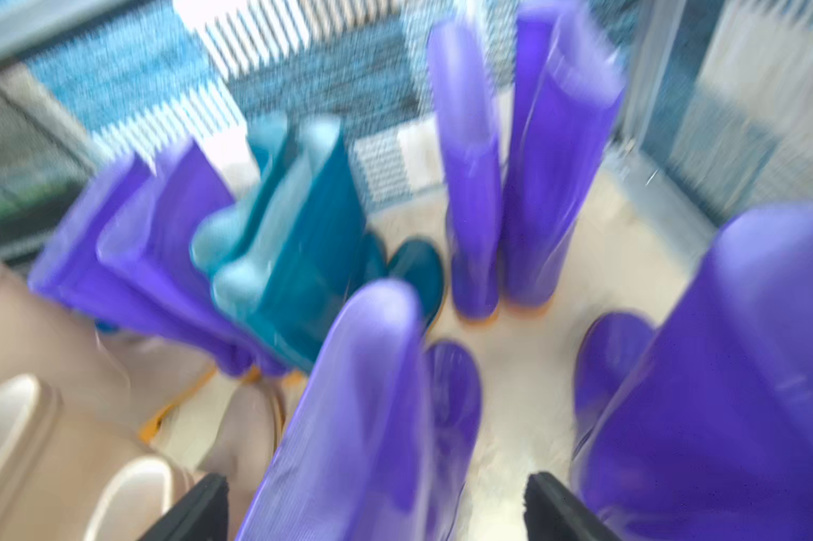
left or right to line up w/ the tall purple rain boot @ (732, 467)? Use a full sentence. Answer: With the gripper as reference, the tall purple rain boot @ (732, 467) sits to the right.
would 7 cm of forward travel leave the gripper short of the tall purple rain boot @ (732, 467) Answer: no
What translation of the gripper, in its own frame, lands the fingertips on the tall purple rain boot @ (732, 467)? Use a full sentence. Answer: Move the gripper 13.9 cm right, 3.2 cm down and 3.6 cm forward.
